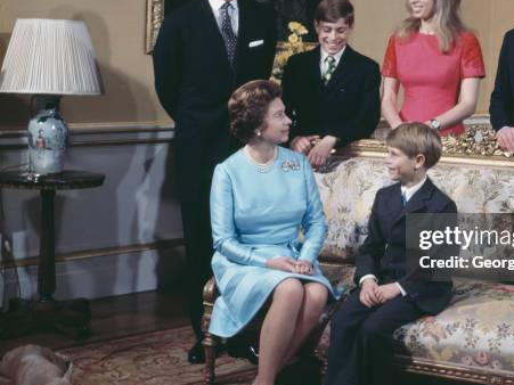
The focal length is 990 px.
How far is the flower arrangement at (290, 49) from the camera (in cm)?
612.1
